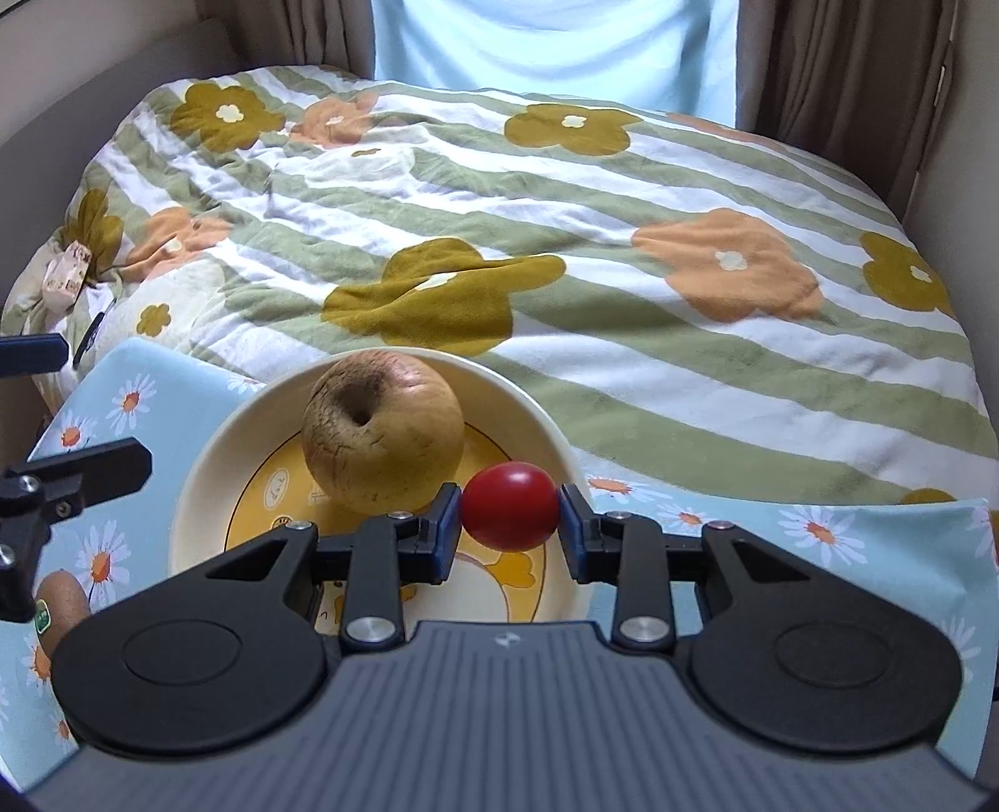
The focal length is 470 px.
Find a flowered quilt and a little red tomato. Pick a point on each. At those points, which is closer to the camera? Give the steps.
Flowered quilt: at (723, 320), depth ≈ 52.3 cm
Little red tomato: at (511, 500), depth ≈ 13.0 cm
Compare the depths: 13.0 < 52.3
Closer to the camera: little red tomato
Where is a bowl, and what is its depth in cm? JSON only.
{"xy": [248, 483], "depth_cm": 21.7}
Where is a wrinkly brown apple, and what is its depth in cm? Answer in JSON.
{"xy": [383, 426], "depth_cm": 17.2}
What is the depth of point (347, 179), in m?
0.780
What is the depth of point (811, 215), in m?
0.670
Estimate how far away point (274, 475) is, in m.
0.223
